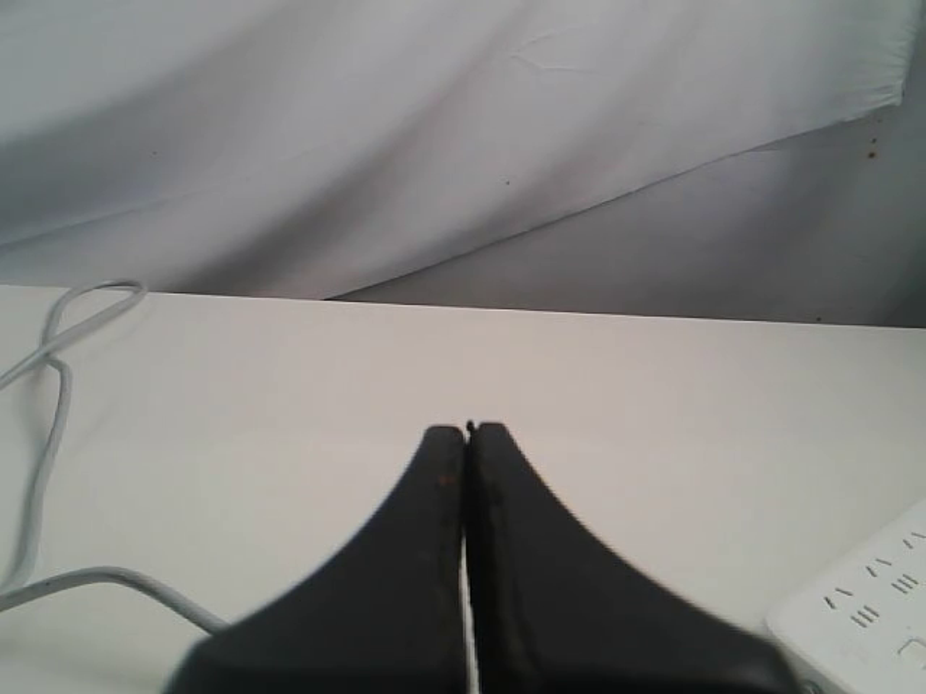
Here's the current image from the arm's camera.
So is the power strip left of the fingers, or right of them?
right
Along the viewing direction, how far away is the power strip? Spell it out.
thirty-five centimetres
